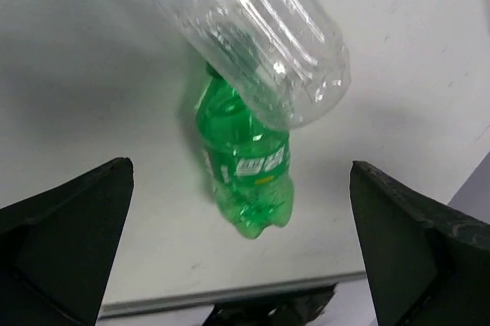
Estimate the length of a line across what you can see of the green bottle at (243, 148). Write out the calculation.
Actual span: about 5.6 cm
Endpoints: (206, 158), (288, 137)
Apparent span = sqrt((288 - 206)^2 + (158 - 137)^2) = 85 px
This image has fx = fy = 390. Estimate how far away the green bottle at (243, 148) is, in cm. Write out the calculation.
Distance from the camera = focal length * actual span / apparent span = 390 * 5.6 / 85 = 25.7 cm
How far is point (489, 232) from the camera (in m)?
0.080
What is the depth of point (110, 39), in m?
0.225
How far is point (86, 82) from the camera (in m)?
0.233
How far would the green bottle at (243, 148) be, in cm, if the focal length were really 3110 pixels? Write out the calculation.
Distance from the camera = focal length * actual span / apparent span = 3110 * 5.6 / 85 = 204.9 cm
